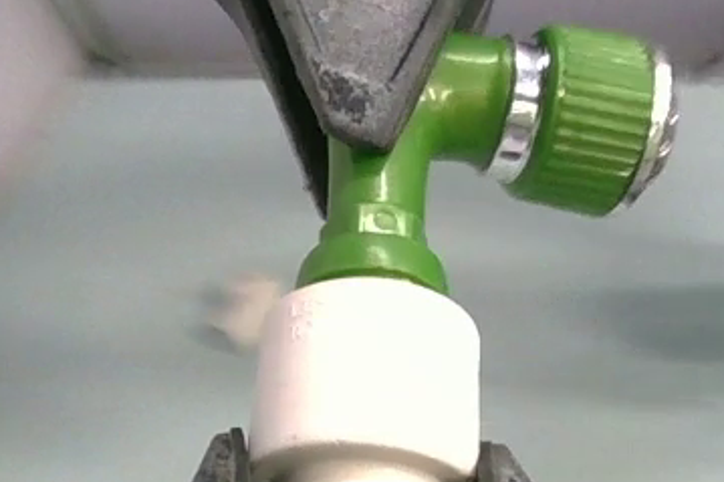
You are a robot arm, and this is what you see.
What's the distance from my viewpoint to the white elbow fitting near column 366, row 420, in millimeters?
124 millimeters
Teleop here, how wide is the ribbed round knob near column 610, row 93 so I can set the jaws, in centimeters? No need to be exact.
3 centimeters
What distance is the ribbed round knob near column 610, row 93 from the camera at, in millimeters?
180 millimeters
